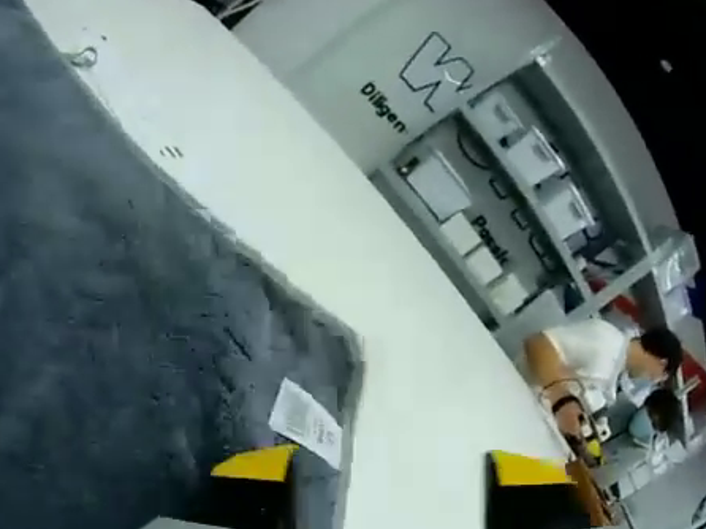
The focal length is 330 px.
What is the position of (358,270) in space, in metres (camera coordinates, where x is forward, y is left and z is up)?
(0.362, -0.006, -0.006)

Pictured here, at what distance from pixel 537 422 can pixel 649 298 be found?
2.194 meters

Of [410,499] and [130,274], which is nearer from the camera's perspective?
[130,274]

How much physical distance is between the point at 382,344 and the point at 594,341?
0.991 m

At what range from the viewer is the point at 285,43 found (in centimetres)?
208.5

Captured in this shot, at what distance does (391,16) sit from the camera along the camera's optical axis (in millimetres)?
1985

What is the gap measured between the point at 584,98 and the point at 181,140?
2.772 meters

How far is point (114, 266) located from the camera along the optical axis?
12.6cm

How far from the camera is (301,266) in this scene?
0.886 feet

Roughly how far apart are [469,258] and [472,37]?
1.690 m

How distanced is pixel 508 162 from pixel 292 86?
1.645 metres

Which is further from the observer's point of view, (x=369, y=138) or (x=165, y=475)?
(x=369, y=138)

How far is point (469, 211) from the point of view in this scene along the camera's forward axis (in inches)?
93.81

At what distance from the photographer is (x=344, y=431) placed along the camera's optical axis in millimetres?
179

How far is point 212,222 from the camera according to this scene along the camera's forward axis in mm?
211

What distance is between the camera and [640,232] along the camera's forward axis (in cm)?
156.2

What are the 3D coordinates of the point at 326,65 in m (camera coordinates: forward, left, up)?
(2.184, 0.221, 1.487)

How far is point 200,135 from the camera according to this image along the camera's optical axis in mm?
269

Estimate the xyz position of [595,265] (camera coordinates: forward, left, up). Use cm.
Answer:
(226.7, -201.1, 4.5)

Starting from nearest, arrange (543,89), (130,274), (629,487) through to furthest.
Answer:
(130,274), (543,89), (629,487)

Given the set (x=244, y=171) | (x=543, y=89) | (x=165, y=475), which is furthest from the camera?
(x=543, y=89)

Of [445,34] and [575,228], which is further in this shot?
[445,34]

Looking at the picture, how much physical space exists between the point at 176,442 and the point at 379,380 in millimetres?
175
